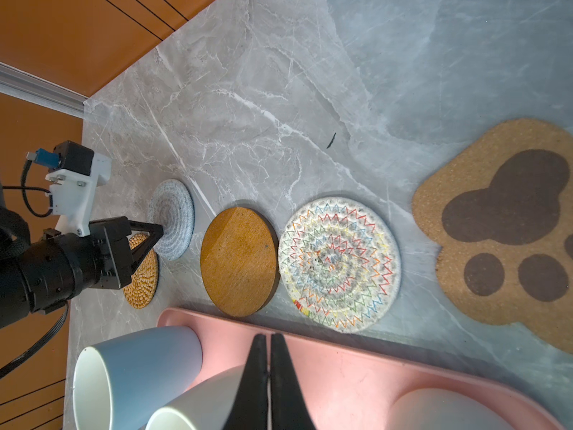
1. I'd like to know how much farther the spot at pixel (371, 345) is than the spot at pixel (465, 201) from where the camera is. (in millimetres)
About 30 millimeters.
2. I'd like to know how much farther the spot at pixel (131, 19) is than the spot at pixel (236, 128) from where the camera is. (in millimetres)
About 90 millimeters.
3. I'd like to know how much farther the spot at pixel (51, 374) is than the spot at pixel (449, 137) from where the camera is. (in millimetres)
About 347 millimeters.
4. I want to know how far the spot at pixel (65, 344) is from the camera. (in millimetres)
About 548 millimeters.
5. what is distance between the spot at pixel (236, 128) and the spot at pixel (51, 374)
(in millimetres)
About 688 millimeters.
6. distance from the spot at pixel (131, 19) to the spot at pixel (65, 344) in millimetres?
About 670 millimeters.
